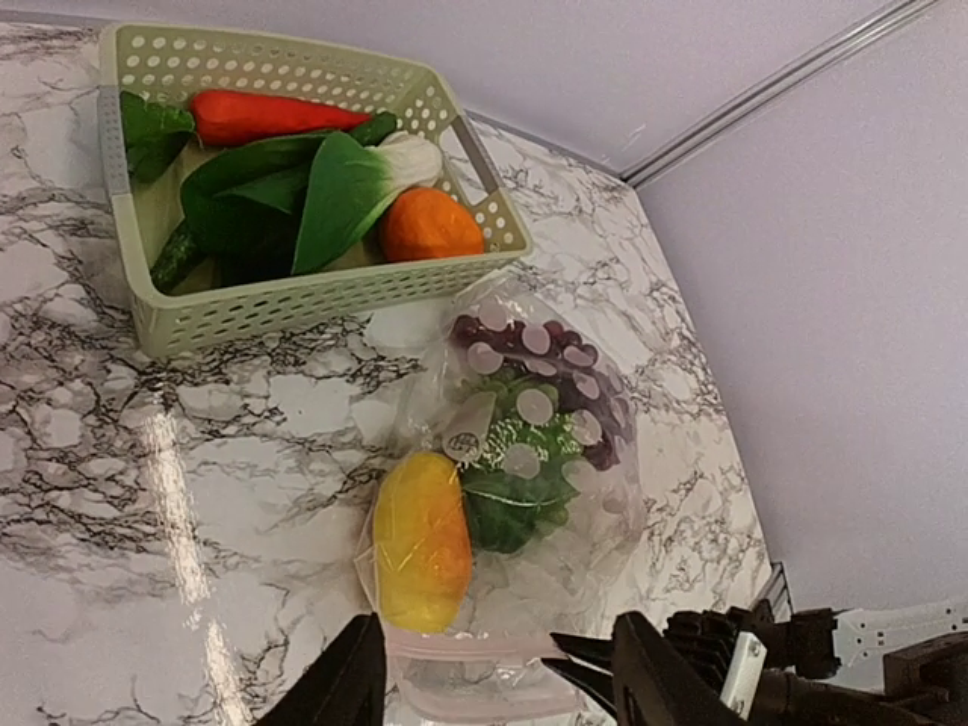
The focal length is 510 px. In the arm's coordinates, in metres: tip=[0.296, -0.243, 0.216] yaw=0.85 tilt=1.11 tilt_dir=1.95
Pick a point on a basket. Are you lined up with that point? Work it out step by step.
Basket: at (162, 64)
Spot straight below the gripper: (241, 617)
Offset right in the picture ≈ -0.158 m
Offset up in the picture ≈ 0.304 m
Picture right, in the arm's axes = (cos(yaw), sin(yaw)) = (cos(0.85), sin(0.85)) = (0.660, 0.751)
Picture up, in the arm's axes = (-sin(yaw), cos(yaw)) = (-0.751, 0.660)
Move = offset right × picture right + offset up × picture up = -0.158 × (0.660, 0.751) + 0.304 × (-0.751, 0.660) = (-0.333, 0.082) m
New position = tip + move = (0.296, -0.243) + (-0.333, 0.082) = (-0.037, -0.161) m
Distance to move = √((-0.333)² + 0.082²) = 0.343 m
Lined up (within 0.02 m)? 0.343 ≥ 0.02, so no
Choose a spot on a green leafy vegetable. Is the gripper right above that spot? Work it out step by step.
Green leafy vegetable: at (159, 129)
Spot straight below the gripper: (241, 617)
Offset right in the picture ≈ -0.130 m
Offset up in the picture ≈ 0.246 m
Picture right, in the arm's axes = (cos(yaw), sin(yaw)) = (cos(0.85), sin(0.85)) = (0.660, 0.751)
Picture up, in the arm's axes = (-sin(yaw), cos(yaw)) = (-0.751, 0.660)
Move = offset right × picture right + offset up × picture up = -0.130 × (0.660, 0.751) + 0.246 × (-0.751, 0.660) = (-0.271, 0.065) m
New position = tip + move = (0.296, -0.243) + (-0.271, 0.065) = (0.025, -0.178) m
Distance to move = √((-0.271)² + 0.065²) = 0.279 m
Lined up (within 0.02 m)? 0.279 ≥ 0.02, so no
